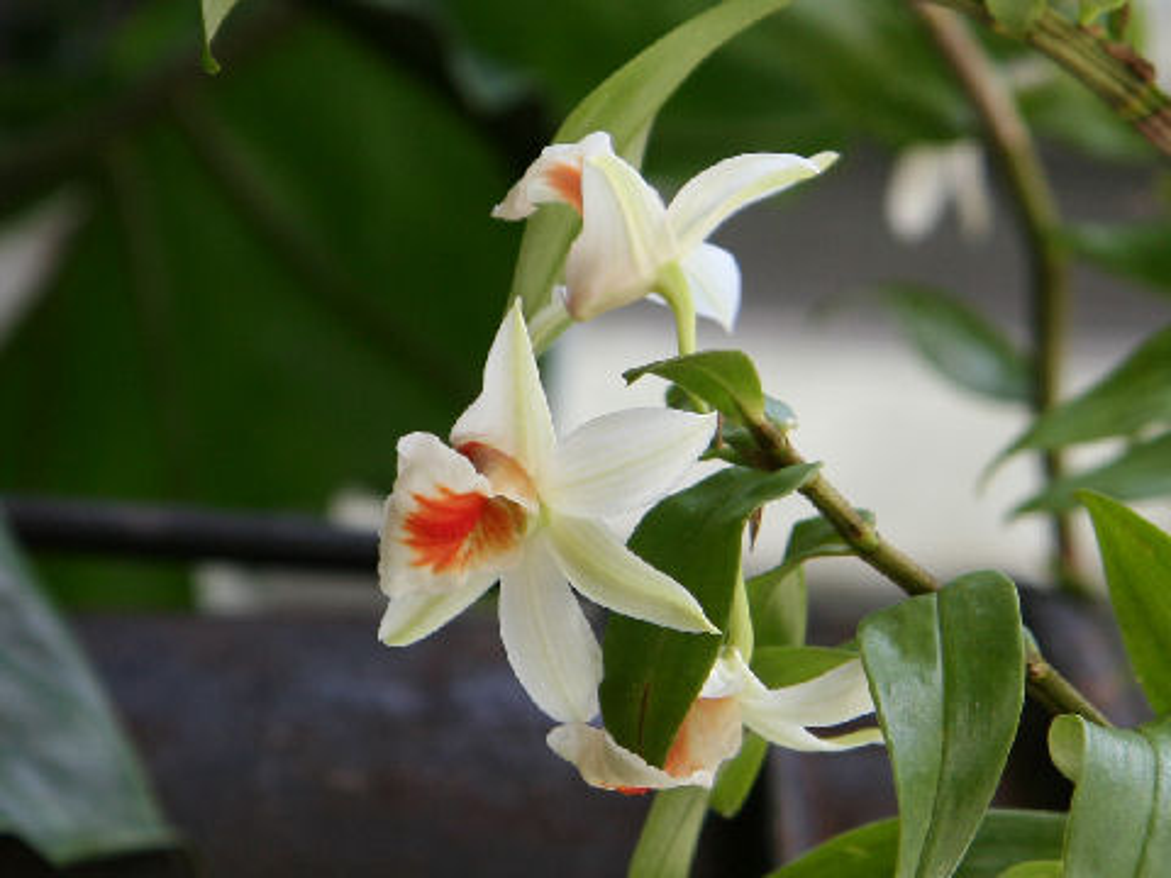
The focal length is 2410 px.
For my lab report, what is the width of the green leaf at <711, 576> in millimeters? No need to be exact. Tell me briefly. A grasp on the green leaf at <711, 576> requires a jaw opening of about 19 mm.
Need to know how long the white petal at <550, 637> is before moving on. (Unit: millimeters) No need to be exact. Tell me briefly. The object referred to as the white petal at <550, 637> is roughly 29 mm long.
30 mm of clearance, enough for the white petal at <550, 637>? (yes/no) Yes
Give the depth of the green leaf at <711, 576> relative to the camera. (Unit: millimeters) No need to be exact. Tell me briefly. The green leaf at <711, 576> sits 379 mm from the camera.
